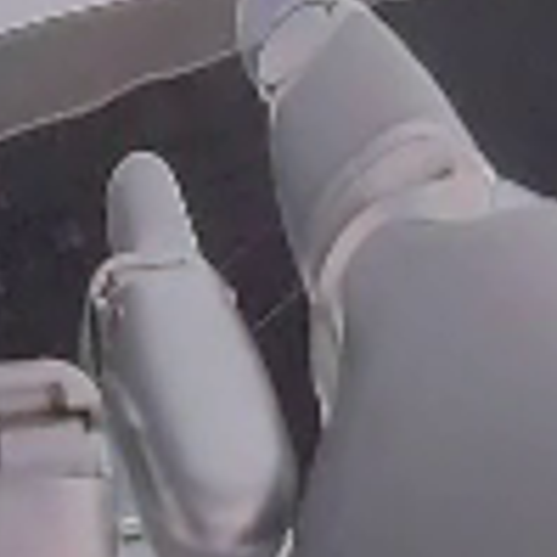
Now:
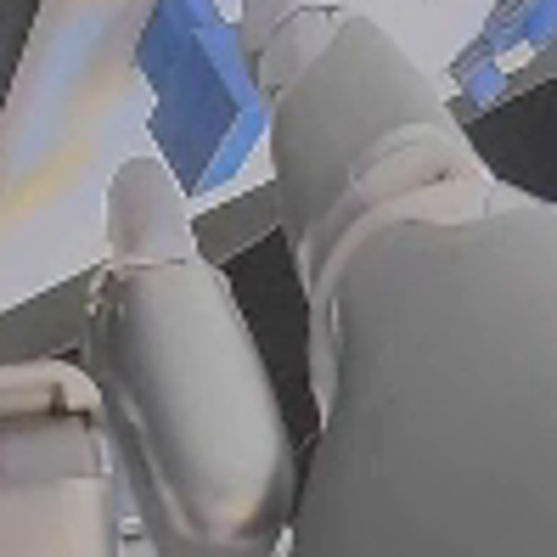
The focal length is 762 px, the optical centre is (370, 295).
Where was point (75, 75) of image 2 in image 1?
out of view
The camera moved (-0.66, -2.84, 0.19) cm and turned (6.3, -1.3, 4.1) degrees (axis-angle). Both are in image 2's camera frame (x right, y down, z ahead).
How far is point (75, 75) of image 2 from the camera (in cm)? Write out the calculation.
In image 1: out of view, so can't triangulate
Depth by eye ≈ 12.5 cm
